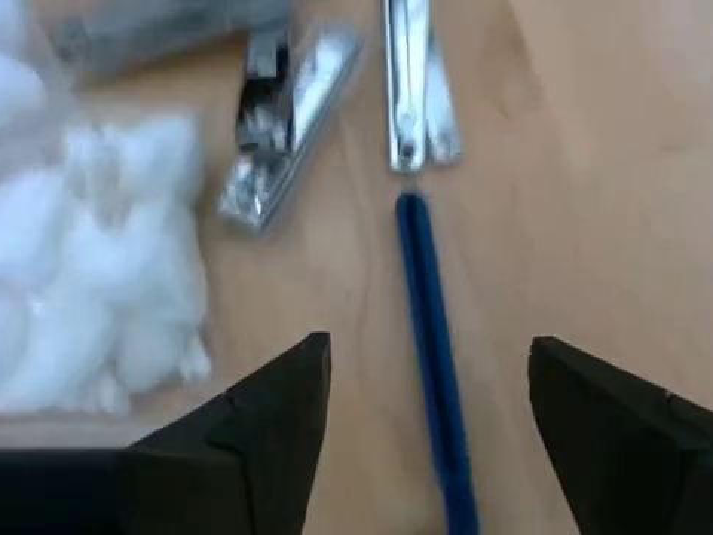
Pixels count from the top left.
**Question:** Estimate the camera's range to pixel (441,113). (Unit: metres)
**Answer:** Roughly 0.156 m.

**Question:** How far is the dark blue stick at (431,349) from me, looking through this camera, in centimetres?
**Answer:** Roughly 14.1 cm.

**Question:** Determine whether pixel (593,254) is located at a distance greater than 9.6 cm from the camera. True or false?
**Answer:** True.

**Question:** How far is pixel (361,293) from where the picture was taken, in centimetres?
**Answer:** Roughly 14.8 cm.

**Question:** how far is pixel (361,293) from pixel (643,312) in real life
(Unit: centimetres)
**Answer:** Roughly 8.9 cm.

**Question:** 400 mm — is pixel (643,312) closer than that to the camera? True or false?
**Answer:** True.

